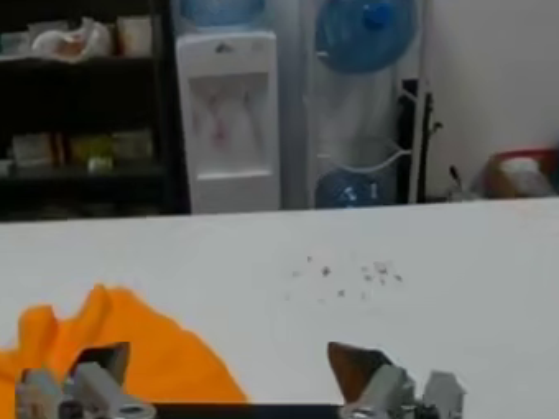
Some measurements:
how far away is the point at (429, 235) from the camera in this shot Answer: Approximately 60.4 cm
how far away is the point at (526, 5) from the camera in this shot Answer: Approximately 197.8 cm
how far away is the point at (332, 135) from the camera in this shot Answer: Approximately 209.3 cm
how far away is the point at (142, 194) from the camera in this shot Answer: Approximately 207.3 cm
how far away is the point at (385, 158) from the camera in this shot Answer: Approximately 210.8 cm
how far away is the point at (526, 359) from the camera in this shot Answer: Approximately 42.3 cm
